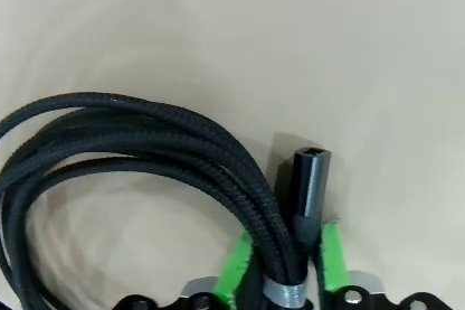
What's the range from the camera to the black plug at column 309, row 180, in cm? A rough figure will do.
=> 14
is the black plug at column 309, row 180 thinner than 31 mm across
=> yep
